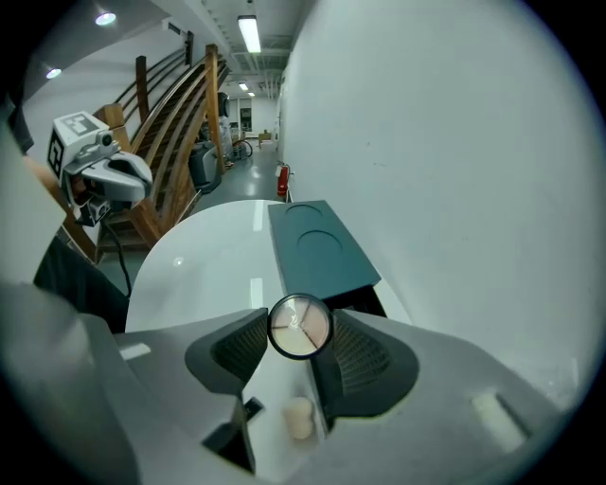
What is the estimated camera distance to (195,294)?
0.233m

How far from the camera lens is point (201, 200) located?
1777 millimetres

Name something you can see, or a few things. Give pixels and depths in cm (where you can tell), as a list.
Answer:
- sponge [298,418]
- compact [300,326]: 10.7 cm
- box [322,248]: 25.3 cm

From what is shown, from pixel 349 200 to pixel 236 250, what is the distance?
37.5 centimetres

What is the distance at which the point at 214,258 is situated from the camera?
0.298 metres

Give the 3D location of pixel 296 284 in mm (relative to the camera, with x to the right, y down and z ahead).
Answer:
(-6, 66, 200)

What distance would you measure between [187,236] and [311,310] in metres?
0.398

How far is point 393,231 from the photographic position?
0.919 ft

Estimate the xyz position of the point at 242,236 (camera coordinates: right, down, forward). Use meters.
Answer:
(-0.151, -0.007, 0.354)

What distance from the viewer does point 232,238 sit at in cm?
34.7

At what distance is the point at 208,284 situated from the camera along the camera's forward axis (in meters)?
0.252

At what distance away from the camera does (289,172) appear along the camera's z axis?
5.775ft

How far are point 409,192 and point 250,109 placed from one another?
589.4 centimetres

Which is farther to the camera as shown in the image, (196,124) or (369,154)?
(196,124)

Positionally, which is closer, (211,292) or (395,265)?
(211,292)

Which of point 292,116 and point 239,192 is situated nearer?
point 292,116

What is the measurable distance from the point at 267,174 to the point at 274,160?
962mm

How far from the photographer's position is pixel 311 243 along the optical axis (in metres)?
0.259
